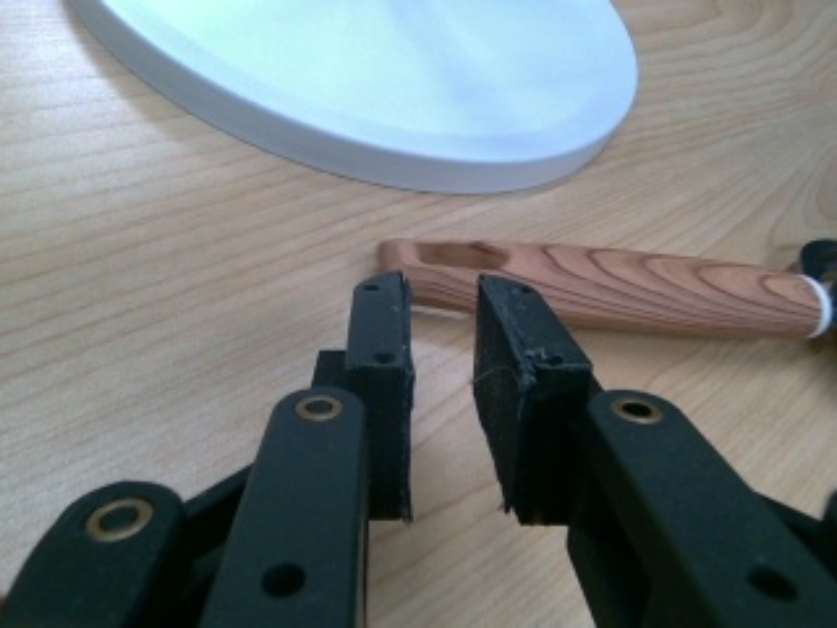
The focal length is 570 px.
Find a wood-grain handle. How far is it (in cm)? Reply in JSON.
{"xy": [610, 289], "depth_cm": 13.4}
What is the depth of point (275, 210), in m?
0.138
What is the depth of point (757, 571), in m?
0.048
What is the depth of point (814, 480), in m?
0.143
